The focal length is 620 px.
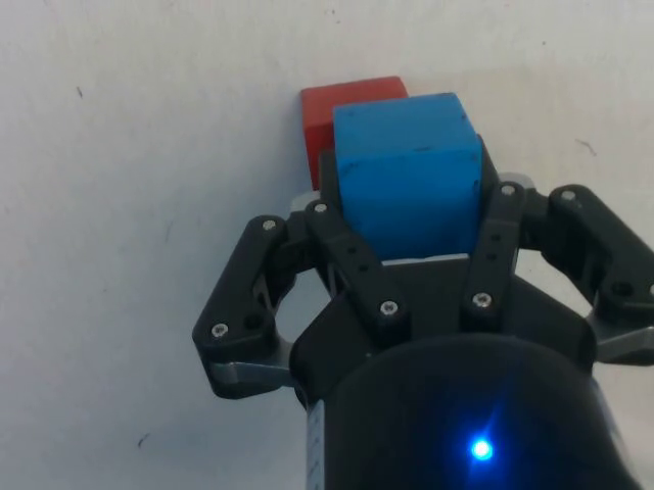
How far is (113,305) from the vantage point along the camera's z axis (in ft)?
1.21

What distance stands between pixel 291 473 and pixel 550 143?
0.972 ft

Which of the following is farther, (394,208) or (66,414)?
(66,414)

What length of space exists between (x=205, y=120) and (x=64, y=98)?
0.218 feet

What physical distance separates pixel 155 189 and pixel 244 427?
0.19 m

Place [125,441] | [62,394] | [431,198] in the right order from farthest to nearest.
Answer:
[125,441]
[62,394]
[431,198]

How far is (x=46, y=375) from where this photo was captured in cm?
39.7

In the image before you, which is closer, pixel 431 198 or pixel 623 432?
pixel 431 198

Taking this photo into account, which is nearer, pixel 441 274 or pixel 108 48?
pixel 441 274

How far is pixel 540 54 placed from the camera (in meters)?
0.30

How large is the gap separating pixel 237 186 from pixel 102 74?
0.08 meters

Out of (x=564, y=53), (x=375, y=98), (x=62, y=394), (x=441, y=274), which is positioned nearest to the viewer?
(x=441, y=274)

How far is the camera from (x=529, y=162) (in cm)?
33.1

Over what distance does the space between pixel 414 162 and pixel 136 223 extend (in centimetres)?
19.9

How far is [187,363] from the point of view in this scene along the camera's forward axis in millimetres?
398

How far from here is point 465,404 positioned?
110mm

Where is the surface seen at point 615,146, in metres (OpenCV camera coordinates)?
(0.150, -0.058, 0.329)

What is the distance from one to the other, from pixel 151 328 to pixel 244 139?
13.9 centimetres

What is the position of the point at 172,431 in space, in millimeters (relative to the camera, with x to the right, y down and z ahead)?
(-108, 121, 432)

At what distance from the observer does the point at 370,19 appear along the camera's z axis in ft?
0.94

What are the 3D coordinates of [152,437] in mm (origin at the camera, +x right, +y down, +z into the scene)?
(-122, 126, 434)

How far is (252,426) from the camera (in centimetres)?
43.3

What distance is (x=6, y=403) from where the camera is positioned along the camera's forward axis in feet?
1.34
